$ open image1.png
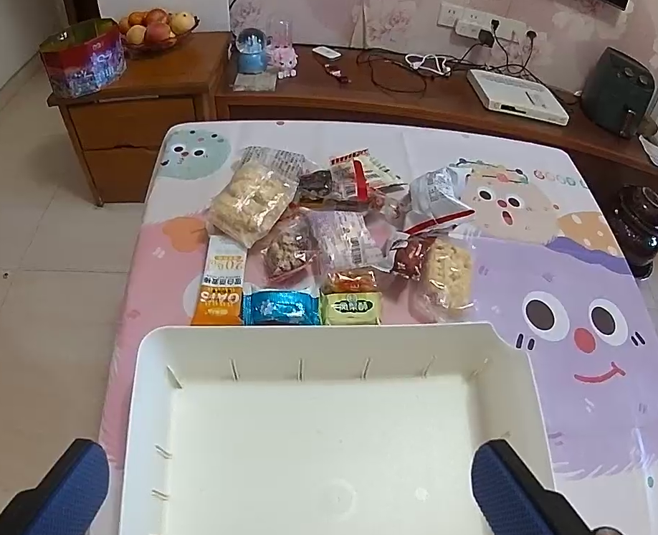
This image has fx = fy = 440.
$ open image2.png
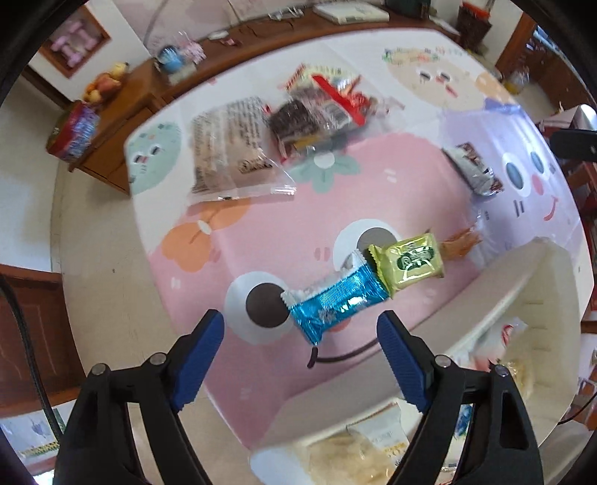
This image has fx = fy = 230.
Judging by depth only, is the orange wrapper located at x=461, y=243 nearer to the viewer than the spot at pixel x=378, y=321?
no
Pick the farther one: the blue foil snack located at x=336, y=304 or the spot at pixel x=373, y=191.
spot at pixel x=373, y=191
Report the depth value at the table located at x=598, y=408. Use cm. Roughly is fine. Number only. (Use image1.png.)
40
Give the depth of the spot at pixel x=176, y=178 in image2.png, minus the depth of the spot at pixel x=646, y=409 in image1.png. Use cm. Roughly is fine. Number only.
-17
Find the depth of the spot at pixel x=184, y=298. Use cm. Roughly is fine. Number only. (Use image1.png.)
44
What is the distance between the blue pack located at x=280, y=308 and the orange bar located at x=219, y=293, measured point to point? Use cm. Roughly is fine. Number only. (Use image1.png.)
6
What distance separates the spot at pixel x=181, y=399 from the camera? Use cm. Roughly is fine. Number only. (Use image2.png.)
6
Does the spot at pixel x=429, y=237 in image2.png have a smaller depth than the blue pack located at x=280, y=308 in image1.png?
yes
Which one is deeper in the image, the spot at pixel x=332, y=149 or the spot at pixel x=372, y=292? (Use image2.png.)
spot at pixel x=332, y=149
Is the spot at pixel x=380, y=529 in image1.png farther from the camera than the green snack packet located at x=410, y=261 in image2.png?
yes
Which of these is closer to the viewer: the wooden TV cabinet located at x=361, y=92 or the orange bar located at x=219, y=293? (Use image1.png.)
orange bar
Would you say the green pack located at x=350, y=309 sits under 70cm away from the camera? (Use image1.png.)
yes
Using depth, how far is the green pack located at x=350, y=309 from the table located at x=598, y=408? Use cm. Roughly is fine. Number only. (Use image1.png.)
30
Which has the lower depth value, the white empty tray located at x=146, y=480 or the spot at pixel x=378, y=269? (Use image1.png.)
white empty tray located at x=146, y=480
